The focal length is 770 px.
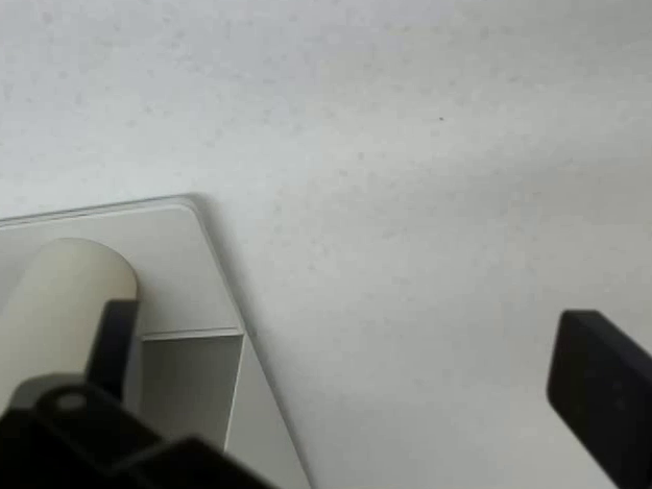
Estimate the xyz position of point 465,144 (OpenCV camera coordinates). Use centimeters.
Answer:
(6.3, -4.6, 36.6)

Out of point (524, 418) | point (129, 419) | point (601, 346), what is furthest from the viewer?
point (524, 418)

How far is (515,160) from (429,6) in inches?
3.47

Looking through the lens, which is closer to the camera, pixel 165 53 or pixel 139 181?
pixel 165 53

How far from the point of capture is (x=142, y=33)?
1.096ft

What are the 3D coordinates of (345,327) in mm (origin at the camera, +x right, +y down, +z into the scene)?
(10, 49, 457)

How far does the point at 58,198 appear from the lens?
0.401 metres

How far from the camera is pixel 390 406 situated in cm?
50.5

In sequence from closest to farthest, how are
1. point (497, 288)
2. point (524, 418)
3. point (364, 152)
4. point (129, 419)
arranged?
point (129, 419) → point (364, 152) → point (497, 288) → point (524, 418)

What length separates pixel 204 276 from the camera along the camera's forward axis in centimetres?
40.6

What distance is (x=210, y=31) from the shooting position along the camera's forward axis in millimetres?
332

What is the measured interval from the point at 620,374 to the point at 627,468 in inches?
0.63

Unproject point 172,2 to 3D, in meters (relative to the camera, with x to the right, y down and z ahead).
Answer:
(-0.066, -0.104, 0.324)

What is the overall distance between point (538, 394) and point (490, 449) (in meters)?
0.065

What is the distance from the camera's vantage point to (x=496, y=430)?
51.3 cm

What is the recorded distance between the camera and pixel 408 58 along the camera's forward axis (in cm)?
33.9

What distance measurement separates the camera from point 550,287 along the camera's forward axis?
42.4 cm

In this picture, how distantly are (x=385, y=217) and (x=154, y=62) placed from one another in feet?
0.458

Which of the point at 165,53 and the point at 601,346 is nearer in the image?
the point at 601,346

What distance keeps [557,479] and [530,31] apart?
33.3 cm

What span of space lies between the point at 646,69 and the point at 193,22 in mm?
188

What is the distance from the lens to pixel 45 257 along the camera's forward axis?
38.7cm

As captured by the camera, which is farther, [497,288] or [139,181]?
[497,288]
